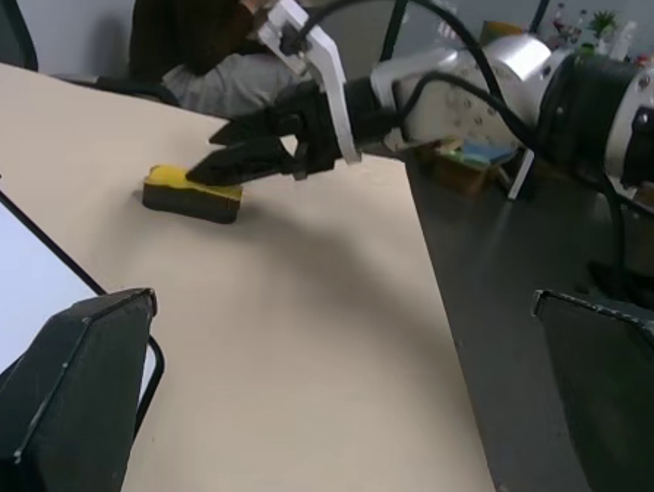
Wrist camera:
> Work out how far the surface at (x=455, y=56) is from the surface at (x=337, y=314).
[A] 40 centimeters [B] 18 centimeters [C] 86 centimeters [D] 8 centimeters
[B] 18 centimeters
> The surface at (x=457, y=128) closer than the surface at (x=648, y=69)?
[A] Yes [B] No
[B] No
> Tell me the distance from the viewpoint to the surface at (x=468, y=62).
[A] 22 centimeters [B] 61 centimeters [C] 36 centimeters
[C] 36 centimeters
> what depth is the surface at (x=337, y=314) at
[A] 8 centimeters [B] 38 centimeters [C] 4 centimeters [D] 18 centimeters
[B] 38 centimeters
> distance from camera to the surface at (x=350, y=144)?
[A] 41 centimeters [B] 87 centimeters [C] 184 centimeters
[A] 41 centimeters
> Which is at less depth: the surface at (x=455, y=56) or the surface at (x=643, y=327)?
[A] the surface at (x=643, y=327) [B] the surface at (x=455, y=56)
[A] the surface at (x=643, y=327)
